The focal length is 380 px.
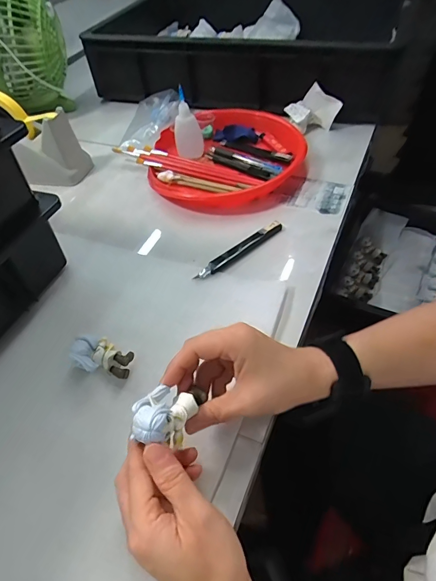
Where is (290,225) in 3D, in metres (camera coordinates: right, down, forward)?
(0.096, -0.086, 0.508)

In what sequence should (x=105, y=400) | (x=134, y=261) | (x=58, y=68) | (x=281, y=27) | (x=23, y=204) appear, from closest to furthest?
(x=105, y=400) < (x=23, y=204) < (x=134, y=261) < (x=58, y=68) < (x=281, y=27)

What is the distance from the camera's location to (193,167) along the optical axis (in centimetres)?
59.5

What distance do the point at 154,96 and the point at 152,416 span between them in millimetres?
677

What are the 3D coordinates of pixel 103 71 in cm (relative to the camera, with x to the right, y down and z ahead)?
(-22.5, -43.0, 75.4)

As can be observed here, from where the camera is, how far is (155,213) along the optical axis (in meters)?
0.55

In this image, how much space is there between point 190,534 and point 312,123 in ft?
2.09

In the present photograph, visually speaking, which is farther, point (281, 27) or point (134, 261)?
point (281, 27)

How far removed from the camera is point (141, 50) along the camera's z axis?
0.70 metres

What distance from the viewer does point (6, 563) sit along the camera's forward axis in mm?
290

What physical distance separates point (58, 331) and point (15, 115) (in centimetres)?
37.5

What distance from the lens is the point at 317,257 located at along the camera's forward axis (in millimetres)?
469

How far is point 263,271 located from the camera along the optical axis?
1.491 feet

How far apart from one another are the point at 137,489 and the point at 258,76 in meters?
0.67

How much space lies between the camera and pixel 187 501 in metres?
0.24

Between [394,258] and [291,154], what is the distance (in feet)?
1.02

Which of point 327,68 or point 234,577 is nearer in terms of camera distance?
point 234,577

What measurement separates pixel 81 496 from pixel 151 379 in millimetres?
110

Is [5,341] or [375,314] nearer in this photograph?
[5,341]

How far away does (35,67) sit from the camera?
686mm

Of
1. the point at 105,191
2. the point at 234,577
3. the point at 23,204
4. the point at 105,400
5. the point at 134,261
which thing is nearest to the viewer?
the point at 234,577

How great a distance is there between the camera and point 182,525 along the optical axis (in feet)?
0.77

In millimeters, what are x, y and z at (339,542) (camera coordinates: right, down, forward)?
(161, 335, 510)
